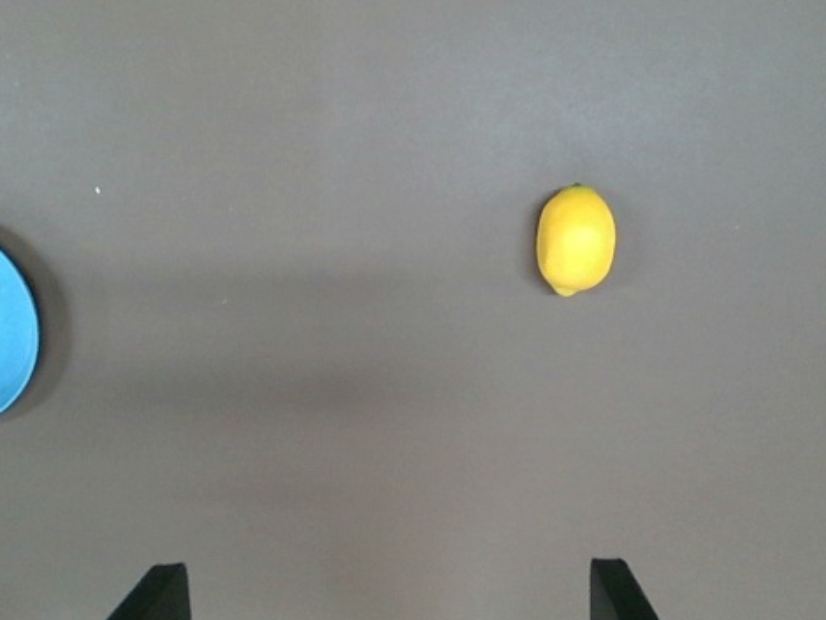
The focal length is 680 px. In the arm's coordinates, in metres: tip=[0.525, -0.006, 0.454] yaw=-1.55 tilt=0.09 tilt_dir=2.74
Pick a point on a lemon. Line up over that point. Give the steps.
Lemon: at (573, 239)
Going straight down, the gripper lands at: (435, 295)
Error right in the image ~ 0.109 m
Error up in the image ~ 0.053 m
Image right, in the arm's axes = (cos(yaw), sin(yaw)) = (cos(-1.55), sin(-1.55)) = (0.021, -1.000)
Image up, in the arm's axes = (-sin(yaw), cos(yaw)) = (1.000, 0.021)
Move = error right * image right + error up * image up = 0.109 * (0.021, -1.000) + 0.053 * (1.000, 0.021) = (0.055, -0.108) m
New position = tip + move = (0.525, -0.006) + (0.055, -0.108) = (0.580, -0.114) m
Distance to move = sqrt(0.055**2 + (-0.108)**2) = 0.121 m
Already lined up (within 0.02 m)? 0.121 >= 0.02, so no
